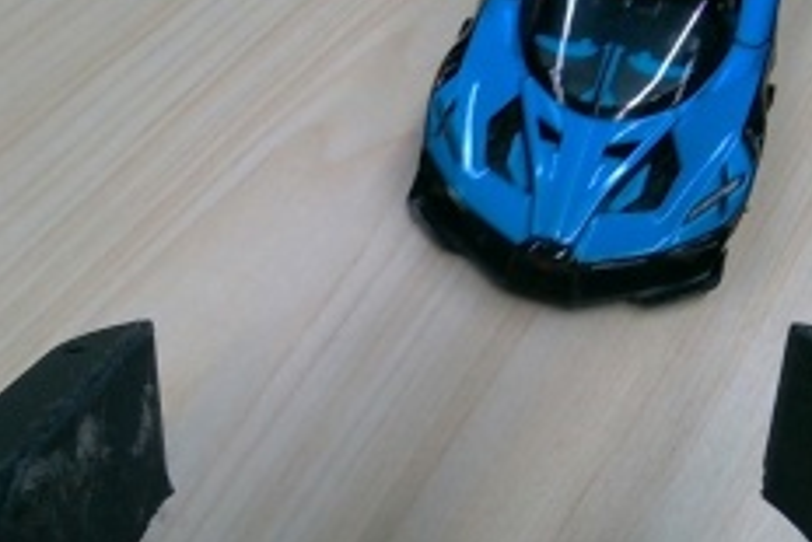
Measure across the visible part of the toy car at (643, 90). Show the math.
Physical size: about 6.6 cm
Edge pixels: (451, 54), (764, 113)
Size in pixels = sqrt((764 - 451)^2 + (113 - 54)^2) = 319 px
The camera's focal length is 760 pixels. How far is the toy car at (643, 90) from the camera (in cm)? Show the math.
Distance from the camera = focal length * physical size / size in pixels = 760 * 6.6 / 319 = 15.7 cm
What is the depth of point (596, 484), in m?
0.14
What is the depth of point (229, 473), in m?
0.14
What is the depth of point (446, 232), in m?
0.16
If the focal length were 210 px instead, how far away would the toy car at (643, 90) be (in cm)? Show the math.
Distance from the camera = focal length * physical size / size in pixels = 210 * 6.6 / 319 = 4.3 cm
